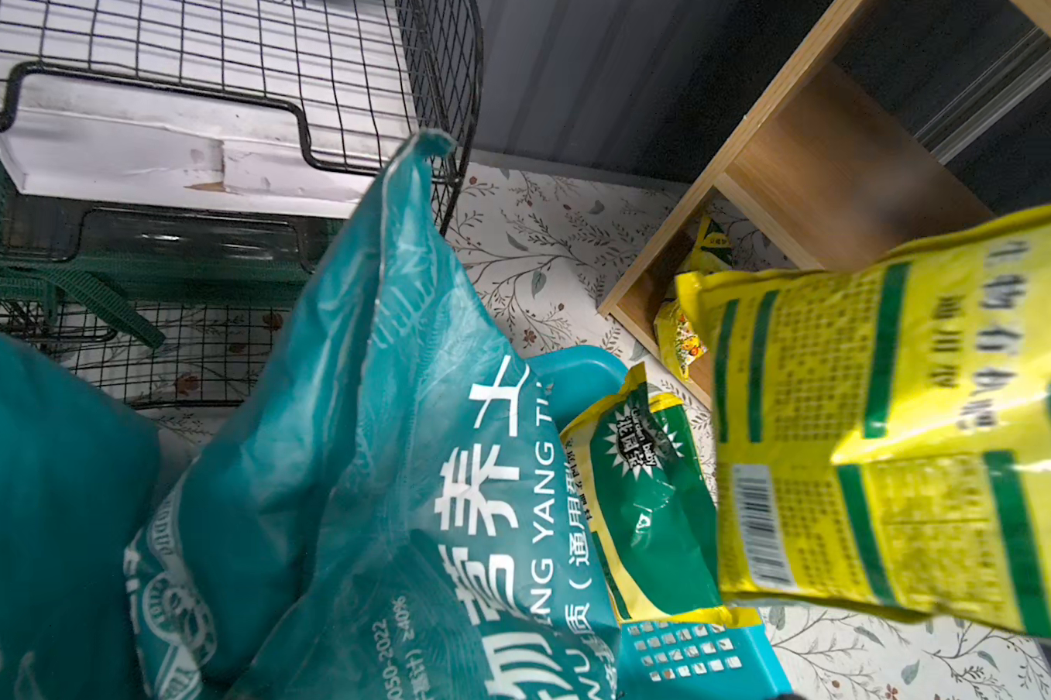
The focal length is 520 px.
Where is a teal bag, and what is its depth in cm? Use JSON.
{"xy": [363, 561], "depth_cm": 15.4}
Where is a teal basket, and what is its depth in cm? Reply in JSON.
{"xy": [699, 674], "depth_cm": 34.2}
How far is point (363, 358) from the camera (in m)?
0.12
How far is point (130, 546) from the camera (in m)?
0.13
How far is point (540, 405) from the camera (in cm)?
19.6
